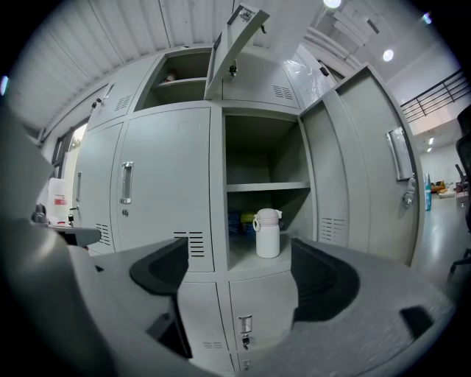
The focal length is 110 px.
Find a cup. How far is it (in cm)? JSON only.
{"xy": [267, 233], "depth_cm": 28.2}
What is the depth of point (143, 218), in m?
0.22
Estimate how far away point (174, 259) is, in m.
0.06
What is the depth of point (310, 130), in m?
0.28
